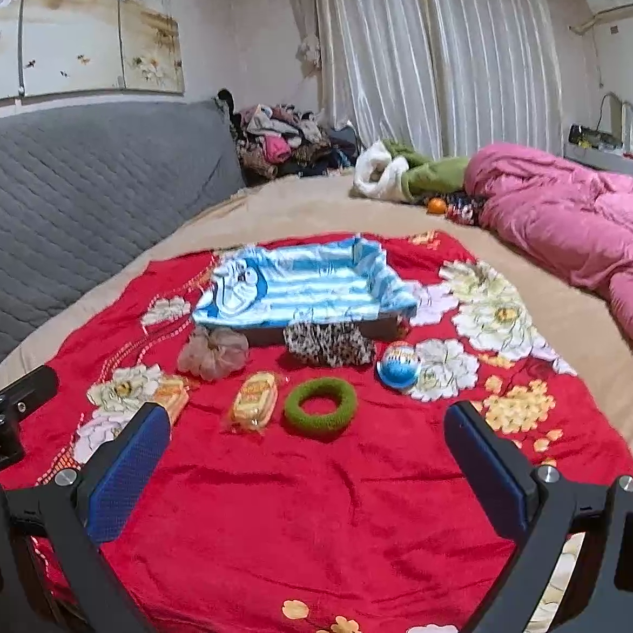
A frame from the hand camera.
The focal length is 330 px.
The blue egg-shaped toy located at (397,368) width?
The blue egg-shaped toy located at (397,368): about 5.0 centimetres.
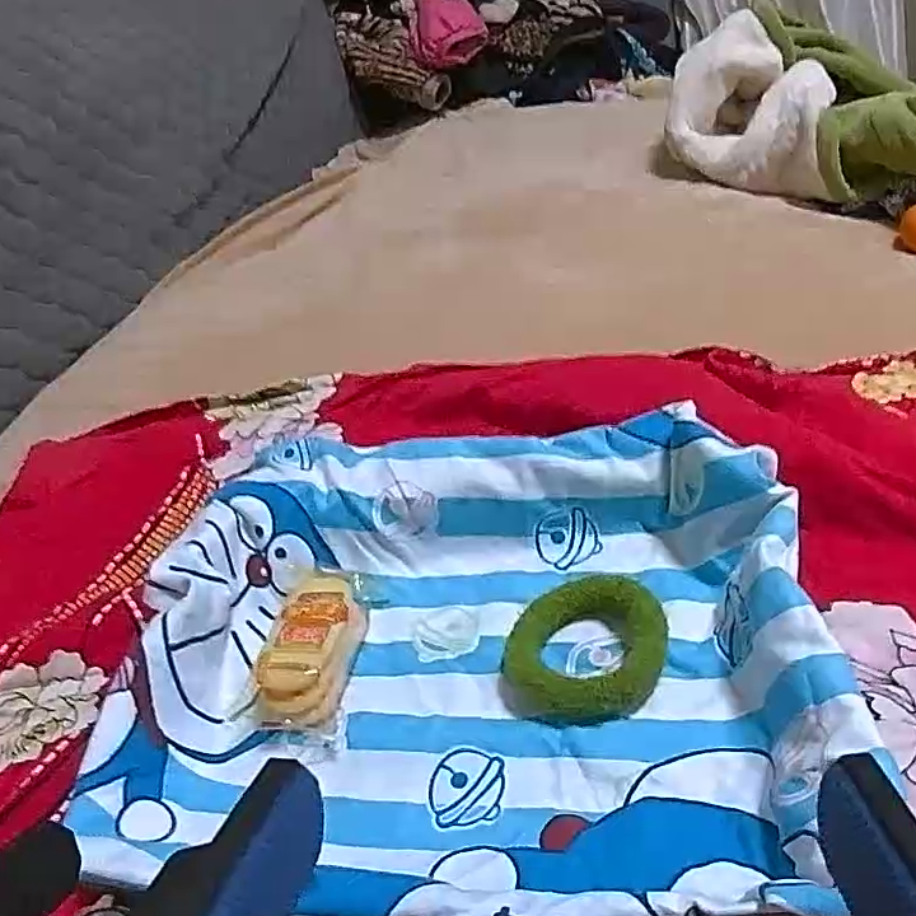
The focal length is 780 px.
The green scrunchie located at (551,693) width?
The green scrunchie located at (551,693): about 7.1 centimetres.
